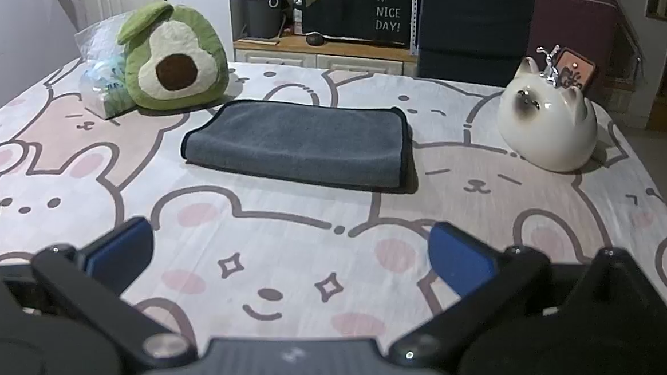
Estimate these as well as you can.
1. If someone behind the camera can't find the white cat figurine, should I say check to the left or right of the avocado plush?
right
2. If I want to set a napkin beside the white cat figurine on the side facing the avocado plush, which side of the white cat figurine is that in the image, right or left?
left
